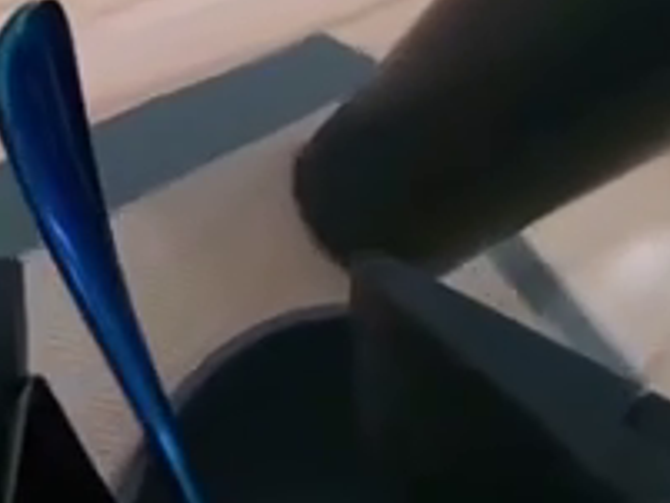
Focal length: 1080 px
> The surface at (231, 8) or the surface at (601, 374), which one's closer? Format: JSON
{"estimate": "surface at (601, 374)"}
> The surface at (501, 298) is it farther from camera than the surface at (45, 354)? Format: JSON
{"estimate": true}
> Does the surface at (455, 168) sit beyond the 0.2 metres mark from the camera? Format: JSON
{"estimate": true}
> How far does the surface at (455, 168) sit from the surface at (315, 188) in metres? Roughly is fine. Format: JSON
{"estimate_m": 0.05}
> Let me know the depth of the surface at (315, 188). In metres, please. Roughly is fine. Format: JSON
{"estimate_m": 0.34}
